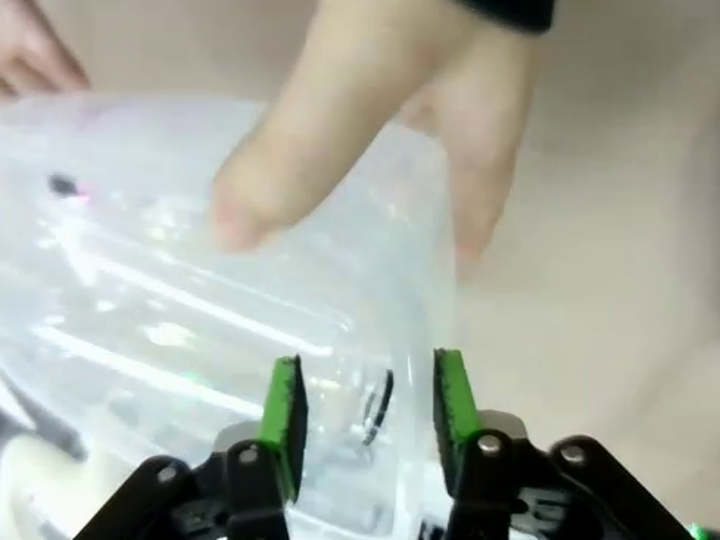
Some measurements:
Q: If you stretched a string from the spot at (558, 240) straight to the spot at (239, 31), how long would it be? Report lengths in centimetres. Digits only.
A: 25.2
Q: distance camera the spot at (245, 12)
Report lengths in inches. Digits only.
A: 12.3
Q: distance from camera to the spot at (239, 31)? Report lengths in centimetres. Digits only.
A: 32.4
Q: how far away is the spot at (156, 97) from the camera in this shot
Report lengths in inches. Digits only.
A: 15.3
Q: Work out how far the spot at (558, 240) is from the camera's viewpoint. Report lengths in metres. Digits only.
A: 0.333
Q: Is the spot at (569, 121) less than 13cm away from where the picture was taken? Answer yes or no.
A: no
